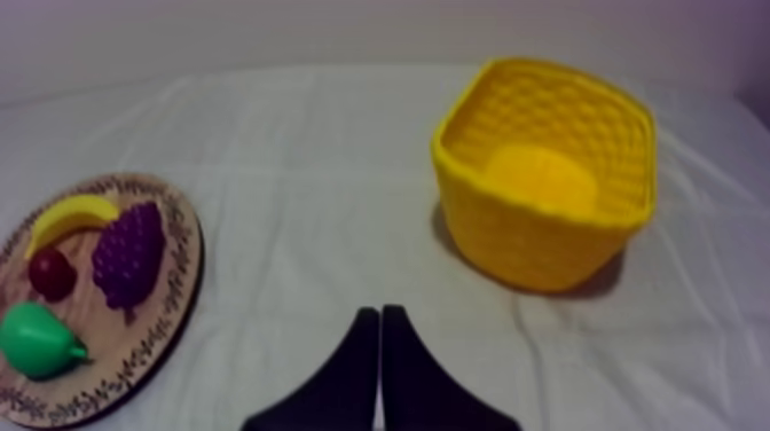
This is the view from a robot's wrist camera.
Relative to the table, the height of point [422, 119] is 0 cm.
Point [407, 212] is 0 cm above the table.
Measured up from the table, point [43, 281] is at 3 cm.
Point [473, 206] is 8 cm above the table.
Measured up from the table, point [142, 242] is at 4 cm.
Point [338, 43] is 3 cm above the table.
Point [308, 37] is 4 cm above the table.
